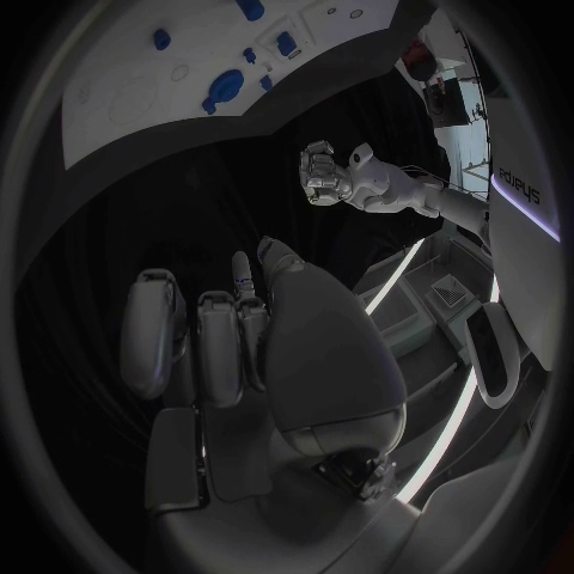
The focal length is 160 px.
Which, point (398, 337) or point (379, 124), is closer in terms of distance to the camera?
point (379, 124)

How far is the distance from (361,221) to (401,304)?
1888mm

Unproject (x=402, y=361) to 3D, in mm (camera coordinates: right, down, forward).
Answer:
(1879, 965, 2034)

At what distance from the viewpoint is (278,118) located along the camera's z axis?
52.2 cm

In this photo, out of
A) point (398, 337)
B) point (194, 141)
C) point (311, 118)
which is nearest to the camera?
point (194, 141)

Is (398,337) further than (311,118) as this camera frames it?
Yes

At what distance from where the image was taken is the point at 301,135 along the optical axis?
0.725 m

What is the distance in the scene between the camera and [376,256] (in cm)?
124.9

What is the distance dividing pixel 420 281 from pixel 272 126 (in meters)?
3.213

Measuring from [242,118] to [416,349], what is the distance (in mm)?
3102

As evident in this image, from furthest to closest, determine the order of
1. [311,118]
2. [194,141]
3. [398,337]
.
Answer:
[398,337] → [311,118] → [194,141]

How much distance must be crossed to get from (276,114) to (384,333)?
2.459 m

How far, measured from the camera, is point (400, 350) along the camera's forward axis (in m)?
2.052

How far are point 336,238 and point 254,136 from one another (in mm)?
759

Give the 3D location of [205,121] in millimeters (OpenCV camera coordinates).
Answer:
(-167, -280, 248)

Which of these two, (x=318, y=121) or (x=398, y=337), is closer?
(x=318, y=121)

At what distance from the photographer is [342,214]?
1017mm

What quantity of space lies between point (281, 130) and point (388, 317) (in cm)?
244.8

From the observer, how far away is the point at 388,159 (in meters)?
0.890

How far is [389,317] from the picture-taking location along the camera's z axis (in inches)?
85.73

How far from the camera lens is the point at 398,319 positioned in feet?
6.889

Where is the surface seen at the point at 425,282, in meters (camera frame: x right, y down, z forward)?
(2.653, -0.047, 2.333)

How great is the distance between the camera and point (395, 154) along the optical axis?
885 mm
